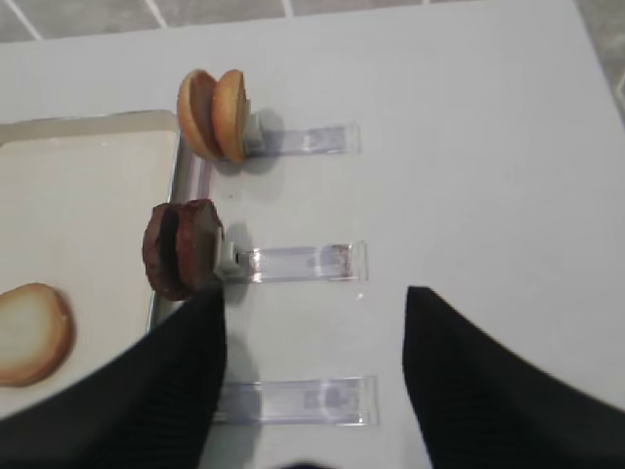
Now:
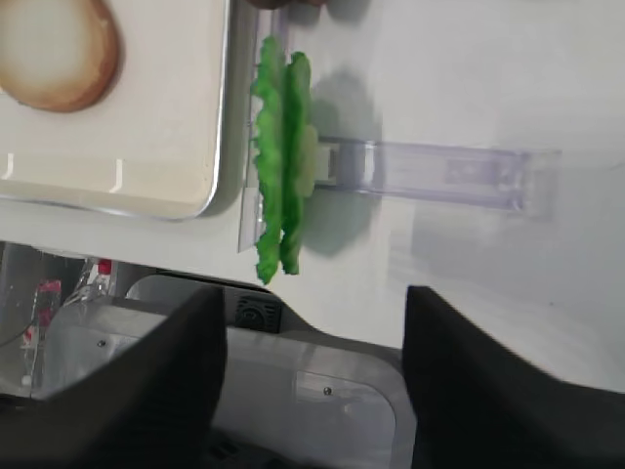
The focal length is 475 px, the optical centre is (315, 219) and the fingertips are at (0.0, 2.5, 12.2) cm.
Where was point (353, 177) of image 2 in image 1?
[239, 412]
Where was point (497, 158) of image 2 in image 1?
[336, 386]
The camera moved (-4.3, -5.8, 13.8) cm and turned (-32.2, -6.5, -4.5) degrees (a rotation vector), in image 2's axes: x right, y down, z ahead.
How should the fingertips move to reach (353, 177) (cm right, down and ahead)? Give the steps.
Same point in image 1: (239, 412)
Lens distortion: small
Without the rotation = (239, 412) rotated by (32.2, 6.5, 4.5) degrees = (294, 130)
Parallax in x = 294 - 353 = -59 px
Pixels from centre = 294 - 315 = -21 px
Depth = (focal length × move right - pixels from centre × move ahead) / parallax = (475 × (-4.3) - (-21) × 13.8) / (-59) = (-2042.5 - (-289.8)) / (-59) = -1752.7 / (-59) = 29.7 cm
Right of the camera = (x - centre x) × depth / focal length = (353 - 315) × 29.7 / 475 = 2.4 cm
Down from the camera = (y - centre y) × depth / focal length = (177 - 219) × 29.7 / 475 = -2.6 cm
Offset = (right, down, depth) - fingertips = (2.4, -2.6, 29.7) - (0.0, 2.5, 12.2) = (2.4, -5.1, 17.5) cm
Is that point where the fingertips would close? no
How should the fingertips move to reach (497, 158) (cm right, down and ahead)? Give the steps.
Same point in image 1: (336, 386)
Lens distortion: small
Without the rotation = (336, 386) rotated by (32.2, 6.5, 4.5) degrees = (388, 114)
Parallax in x = 388 - 497 = -109 px
Pixels from centre = 388 - 315 = 73 px
Depth = (focal length × move right - pixels from centre × move ahead) / parallax = (475 × (-4.3) - 73 × 13.8) / (-109) = (-2042.5 - 1007.4) / (-109) = -3049.9 / (-109) = 28.0 cm
Right of the camera ≈ 10.6 cm
Down from the camera ≈ -3.5 cm
Offset = (right, down, depth) - fingertips = (10.6, -3.5, 28.0) - (0.0, 2.5, 12.2) = (10.6, -6.0, 15.8) cm
Is that point where the fingertips would close? no
